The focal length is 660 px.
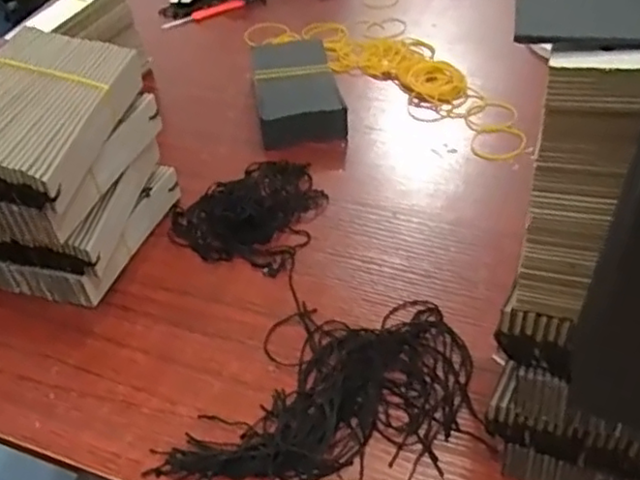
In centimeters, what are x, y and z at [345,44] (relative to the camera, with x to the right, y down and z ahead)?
(2.7, -21.1, 71.3)

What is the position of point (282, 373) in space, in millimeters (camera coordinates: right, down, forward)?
(-24, 86, 426)

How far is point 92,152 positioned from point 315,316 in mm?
185

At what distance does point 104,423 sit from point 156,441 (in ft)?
0.130

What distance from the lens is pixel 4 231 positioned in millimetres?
437

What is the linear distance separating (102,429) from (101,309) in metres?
0.101

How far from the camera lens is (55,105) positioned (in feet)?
1.360

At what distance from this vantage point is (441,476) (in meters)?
0.371

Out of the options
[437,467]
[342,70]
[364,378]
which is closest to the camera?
[437,467]

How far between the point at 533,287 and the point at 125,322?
12.18 inches

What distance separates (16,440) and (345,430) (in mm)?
206

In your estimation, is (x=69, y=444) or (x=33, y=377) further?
(x=33, y=377)

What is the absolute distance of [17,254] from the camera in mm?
462

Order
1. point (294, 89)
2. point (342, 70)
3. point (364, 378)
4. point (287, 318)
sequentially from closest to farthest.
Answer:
point (364, 378) → point (287, 318) → point (294, 89) → point (342, 70)

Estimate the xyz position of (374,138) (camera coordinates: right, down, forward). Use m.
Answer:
(0.049, -0.092, 0.599)

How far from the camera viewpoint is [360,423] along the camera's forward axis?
1.290 ft

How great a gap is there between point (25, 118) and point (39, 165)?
40 millimetres

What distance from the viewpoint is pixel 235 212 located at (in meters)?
0.522

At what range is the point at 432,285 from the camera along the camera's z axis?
0.470 metres

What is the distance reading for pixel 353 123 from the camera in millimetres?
627

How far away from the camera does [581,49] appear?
0.681 feet

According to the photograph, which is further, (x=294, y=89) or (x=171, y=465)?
(x=294, y=89)

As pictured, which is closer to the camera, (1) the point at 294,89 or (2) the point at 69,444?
(2) the point at 69,444
